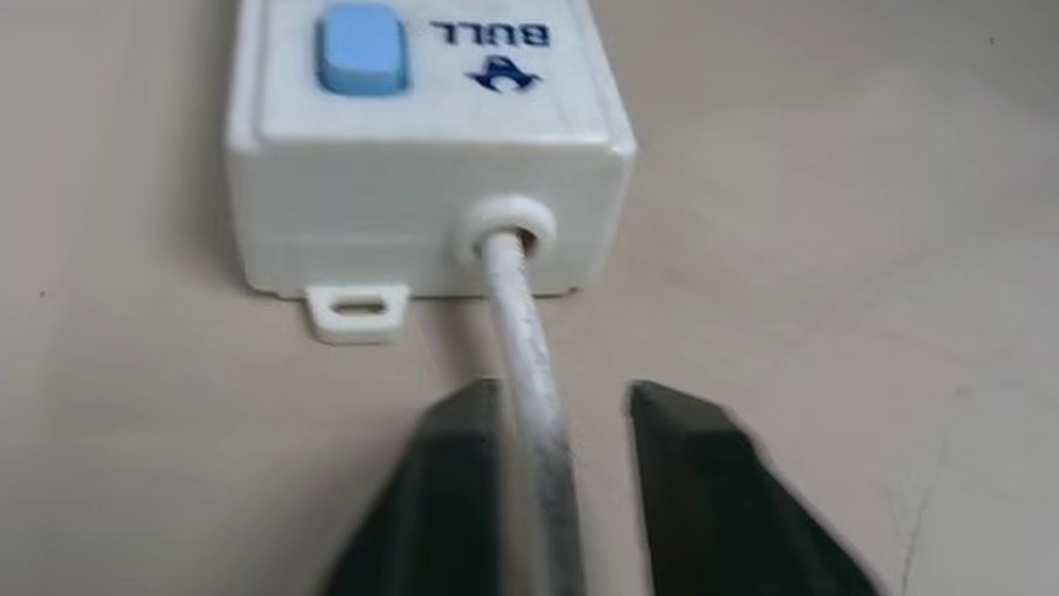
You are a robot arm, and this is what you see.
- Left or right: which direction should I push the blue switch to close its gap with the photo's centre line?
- right
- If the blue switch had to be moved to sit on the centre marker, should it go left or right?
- right
